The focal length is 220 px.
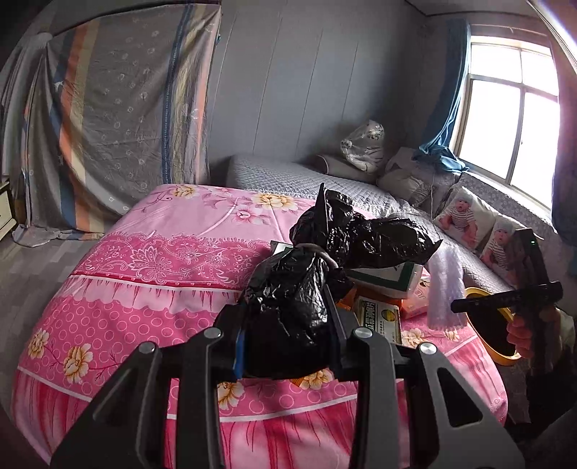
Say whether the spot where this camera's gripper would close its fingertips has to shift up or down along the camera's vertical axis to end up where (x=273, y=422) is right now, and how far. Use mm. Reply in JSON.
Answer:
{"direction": "down", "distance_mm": 138}

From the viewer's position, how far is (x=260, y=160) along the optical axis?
1.754 metres

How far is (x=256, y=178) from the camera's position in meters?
1.256

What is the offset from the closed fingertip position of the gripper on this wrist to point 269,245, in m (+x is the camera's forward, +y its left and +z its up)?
(0.288, 0.035, 0.014)

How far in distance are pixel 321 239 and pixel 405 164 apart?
84.37 inches

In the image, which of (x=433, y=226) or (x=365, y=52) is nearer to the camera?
(x=433, y=226)

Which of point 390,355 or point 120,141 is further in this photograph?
point 120,141

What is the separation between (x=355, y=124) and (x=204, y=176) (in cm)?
156.4

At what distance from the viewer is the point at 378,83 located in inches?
71.18

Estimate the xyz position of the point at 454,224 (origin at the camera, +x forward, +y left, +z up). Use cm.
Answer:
(117.4, -110.6, 6.4)

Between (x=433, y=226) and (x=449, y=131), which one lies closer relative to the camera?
(x=433, y=226)

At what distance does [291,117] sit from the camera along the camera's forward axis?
181.1cm

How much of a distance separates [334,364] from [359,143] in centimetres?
205.8

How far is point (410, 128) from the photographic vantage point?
217.8 centimetres

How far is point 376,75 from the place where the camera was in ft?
5.773

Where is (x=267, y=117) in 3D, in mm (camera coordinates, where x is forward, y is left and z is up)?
(1750, 185, 1030)

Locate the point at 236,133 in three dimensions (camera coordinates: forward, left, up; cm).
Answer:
(174.6, 45.4, 87.6)

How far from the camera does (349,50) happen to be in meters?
1.560

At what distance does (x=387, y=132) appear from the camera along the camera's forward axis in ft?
6.874

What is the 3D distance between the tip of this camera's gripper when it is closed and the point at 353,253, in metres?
0.052

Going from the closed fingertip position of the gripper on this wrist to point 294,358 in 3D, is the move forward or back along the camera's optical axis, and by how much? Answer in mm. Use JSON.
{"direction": "back", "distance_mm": 48}

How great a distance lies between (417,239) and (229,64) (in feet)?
6.502

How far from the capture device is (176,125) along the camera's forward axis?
111.9 centimetres

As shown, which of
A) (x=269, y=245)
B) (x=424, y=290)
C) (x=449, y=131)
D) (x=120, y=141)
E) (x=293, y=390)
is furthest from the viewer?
(x=449, y=131)

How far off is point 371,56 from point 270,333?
2.591 metres

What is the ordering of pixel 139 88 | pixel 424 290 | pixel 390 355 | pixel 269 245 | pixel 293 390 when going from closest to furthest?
pixel 390 355 < pixel 293 390 < pixel 424 290 < pixel 269 245 < pixel 139 88

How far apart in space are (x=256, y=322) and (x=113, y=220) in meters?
1.667
